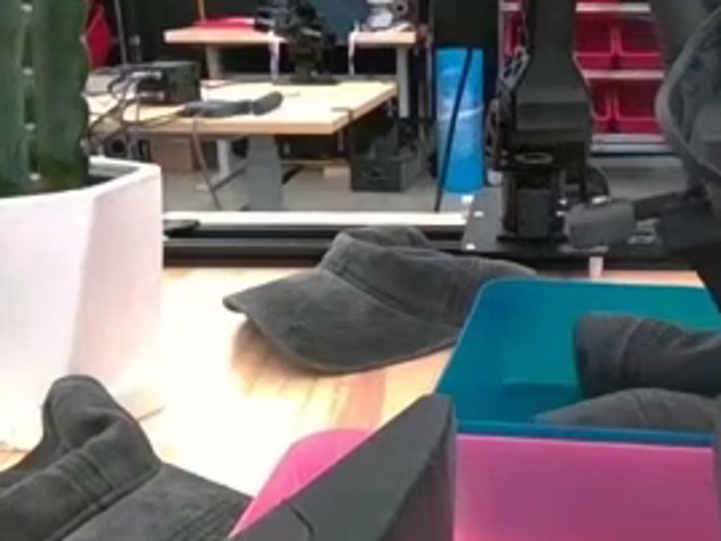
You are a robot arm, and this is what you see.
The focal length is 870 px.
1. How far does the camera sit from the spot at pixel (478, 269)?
63.6 centimetres
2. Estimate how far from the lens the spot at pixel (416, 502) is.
8.0 centimetres
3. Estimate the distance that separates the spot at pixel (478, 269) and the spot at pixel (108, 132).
155.8 centimetres
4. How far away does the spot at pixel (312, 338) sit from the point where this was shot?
60.9 centimetres
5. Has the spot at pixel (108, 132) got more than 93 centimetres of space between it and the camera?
Yes
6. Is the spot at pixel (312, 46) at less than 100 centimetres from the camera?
No
